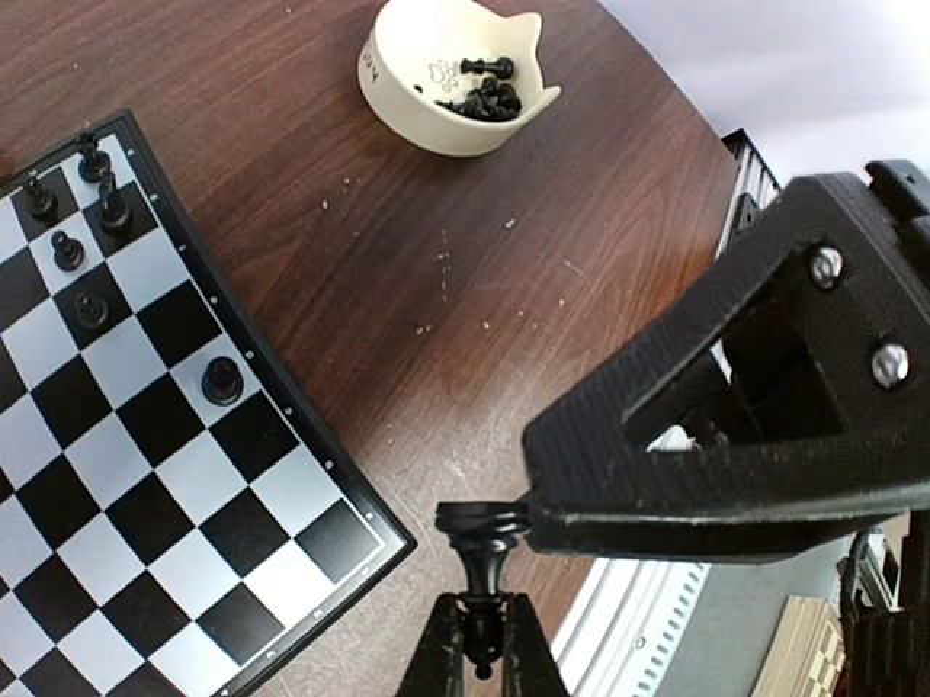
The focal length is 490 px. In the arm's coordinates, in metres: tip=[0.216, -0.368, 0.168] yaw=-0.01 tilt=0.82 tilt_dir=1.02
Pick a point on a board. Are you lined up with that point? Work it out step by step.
Board: pixel (189, 536)
Going straight down, the gripper lands at: (337, 539)
Offset right in the image ≈ -0.070 m
Offset up in the image ≈ -0.003 m
Image right, in the arm's axes = (cos(yaw), sin(yaw)) = (cos(-0.01), sin(-0.01)) = (1.000, -0.010)
Image up, in the arm's axes = (-sin(yaw), cos(yaw)) = (0.010, 1.000)
Move = offset right × image right + offset up × image up = -0.070 × (1.000, -0.010) + (-0.003) × (0.010, 1.000) = (-0.070, -0.002) m
Target = tip + move = (0.216, -0.368) + (-0.070, -0.002) = (0.146, -0.370) m
Length of the move = √((-0.070)² + (-0.002)²) = 0.070 m
Lined up (within 0.02 m)? 0.070 ≥ 0.02, so no
